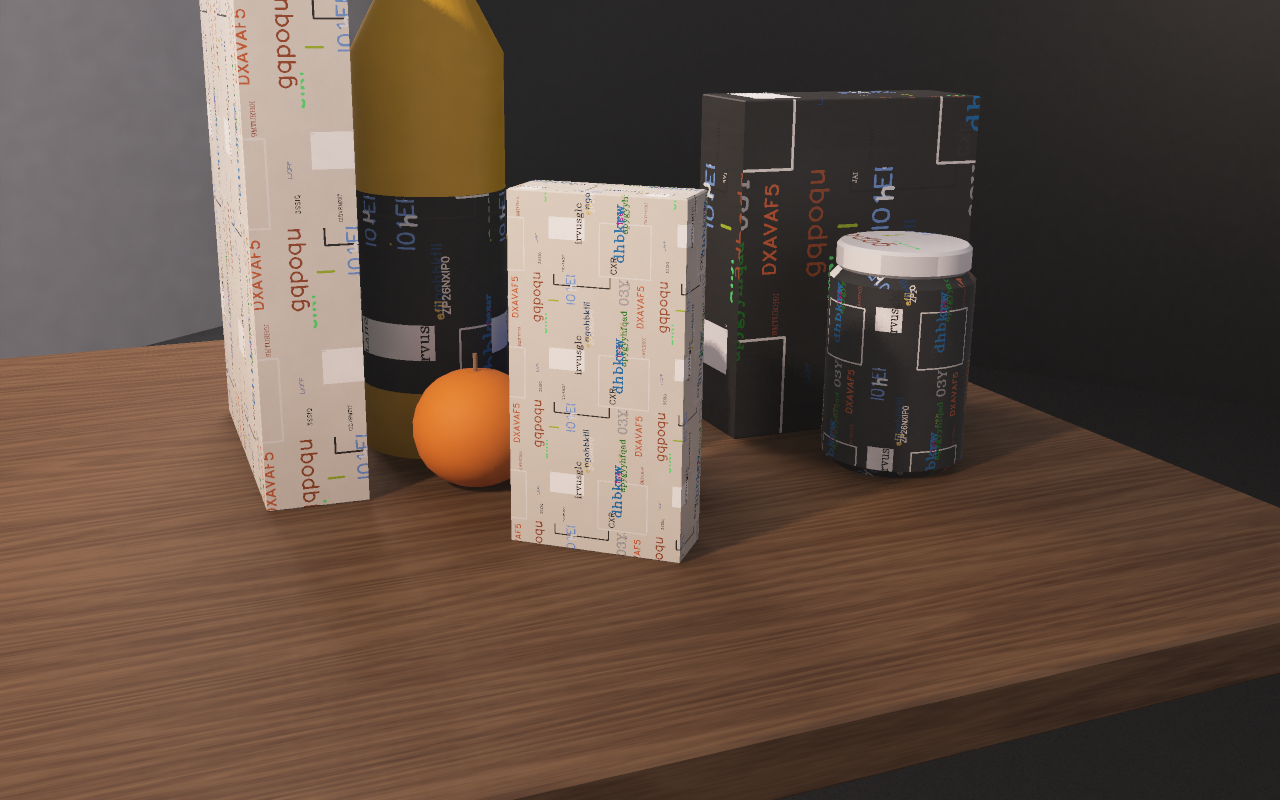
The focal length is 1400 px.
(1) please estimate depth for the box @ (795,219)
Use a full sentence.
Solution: The distance between the lens and the box @ (795,219) is 33 inches.
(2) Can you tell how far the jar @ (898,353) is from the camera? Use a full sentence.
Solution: The distance from the camera to the jar @ (898,353) is 31 inches.
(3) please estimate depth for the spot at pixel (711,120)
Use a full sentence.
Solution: The distance between the camera and the spot at pixel (711,120) comes out to 34 inches.
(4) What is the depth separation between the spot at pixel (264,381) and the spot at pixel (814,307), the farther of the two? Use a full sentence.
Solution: The depth gap between the spot at pixel (264,381) and the farther spot at pixel (814,307) is 6 inches.
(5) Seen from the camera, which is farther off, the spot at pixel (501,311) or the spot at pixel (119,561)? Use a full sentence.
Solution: Between the spot at pixel (501,311) and the spot at pixel (119,561), the greater distance from the camera belongs to the spot at pixel (501,311).
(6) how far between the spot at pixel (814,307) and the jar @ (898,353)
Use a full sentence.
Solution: The distance of the spot at pixel (814,307) from the jar @ (898,353) is about 4 inches.
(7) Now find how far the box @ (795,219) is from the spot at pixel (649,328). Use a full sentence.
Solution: The direct distance between the spot at pixel (649,328) and the box @ (795,219) works out to 9 inches.
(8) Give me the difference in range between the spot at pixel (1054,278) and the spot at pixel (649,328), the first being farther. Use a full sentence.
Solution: Behind the spot at pixel (649,328), at a greater camera distance, sits the spot at pixel (1054,278), by 140 inches.
